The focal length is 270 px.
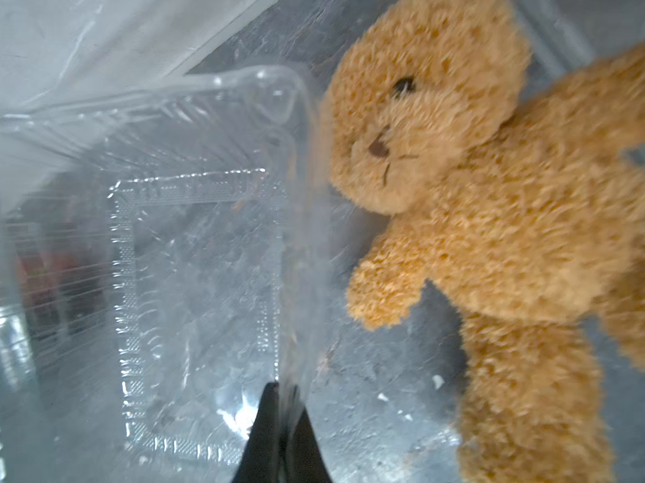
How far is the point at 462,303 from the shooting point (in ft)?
0.64

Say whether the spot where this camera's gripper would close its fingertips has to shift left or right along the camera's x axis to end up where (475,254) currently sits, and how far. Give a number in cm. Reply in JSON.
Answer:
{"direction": "right", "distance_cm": 10.2}

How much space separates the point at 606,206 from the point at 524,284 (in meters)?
0.05

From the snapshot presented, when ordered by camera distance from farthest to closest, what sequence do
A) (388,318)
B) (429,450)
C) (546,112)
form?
(429,450) → (388,318) → (546,112)

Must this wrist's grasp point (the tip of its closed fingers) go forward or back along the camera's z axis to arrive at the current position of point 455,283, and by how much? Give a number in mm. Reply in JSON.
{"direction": "forward", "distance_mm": 96}

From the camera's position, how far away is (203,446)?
264 mm

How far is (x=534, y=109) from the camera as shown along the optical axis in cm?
16.2

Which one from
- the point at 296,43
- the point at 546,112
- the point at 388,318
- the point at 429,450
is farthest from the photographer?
the point at 296,43

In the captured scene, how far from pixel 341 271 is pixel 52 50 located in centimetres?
32.7

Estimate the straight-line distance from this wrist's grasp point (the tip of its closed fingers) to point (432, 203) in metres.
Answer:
0.14

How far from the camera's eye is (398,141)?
0.16m

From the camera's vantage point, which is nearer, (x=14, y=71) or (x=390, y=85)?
(x=390, y=85)

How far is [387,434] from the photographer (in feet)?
0.81

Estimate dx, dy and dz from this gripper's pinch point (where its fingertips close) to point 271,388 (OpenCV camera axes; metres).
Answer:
(-0.004, -0.006, -0.008)

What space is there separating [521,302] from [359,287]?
0.09m

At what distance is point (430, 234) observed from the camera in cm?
18.9

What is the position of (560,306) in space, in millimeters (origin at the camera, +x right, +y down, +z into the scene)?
(124, 33, 164)

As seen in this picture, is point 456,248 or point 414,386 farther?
point 414,386

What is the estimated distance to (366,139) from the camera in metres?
0.17

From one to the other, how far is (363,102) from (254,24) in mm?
211

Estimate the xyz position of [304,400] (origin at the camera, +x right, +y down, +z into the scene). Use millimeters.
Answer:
(-19, 139, 254)

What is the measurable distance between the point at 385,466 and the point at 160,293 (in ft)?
0.89

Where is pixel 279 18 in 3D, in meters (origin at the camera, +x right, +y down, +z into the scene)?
(-0.048, -0.223, 0.287)

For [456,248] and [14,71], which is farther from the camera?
[14,71]

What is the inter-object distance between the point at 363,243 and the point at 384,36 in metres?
0.15

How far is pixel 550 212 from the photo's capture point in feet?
0.51

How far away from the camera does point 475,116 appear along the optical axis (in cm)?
15.4
